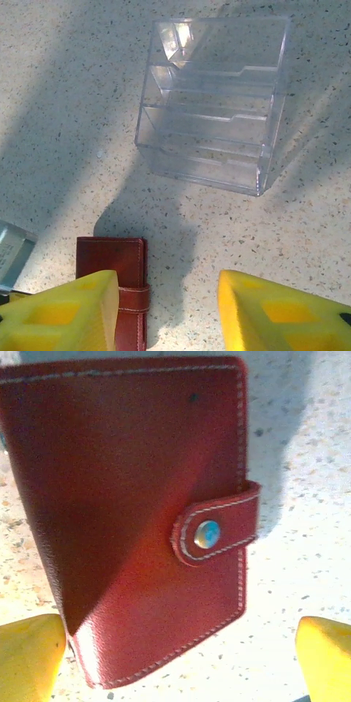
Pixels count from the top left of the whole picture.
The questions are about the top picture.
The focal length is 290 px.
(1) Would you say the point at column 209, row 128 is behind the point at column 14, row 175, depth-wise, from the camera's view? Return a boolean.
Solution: false
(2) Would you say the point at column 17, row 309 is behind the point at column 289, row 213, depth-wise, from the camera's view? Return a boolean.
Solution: false
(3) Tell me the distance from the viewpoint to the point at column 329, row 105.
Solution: roughly 232 mm
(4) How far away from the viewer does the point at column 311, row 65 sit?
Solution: roughly 241 mm
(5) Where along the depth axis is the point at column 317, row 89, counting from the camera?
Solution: roughly 237 mm
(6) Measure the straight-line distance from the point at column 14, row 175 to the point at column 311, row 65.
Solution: roughly 343 mm
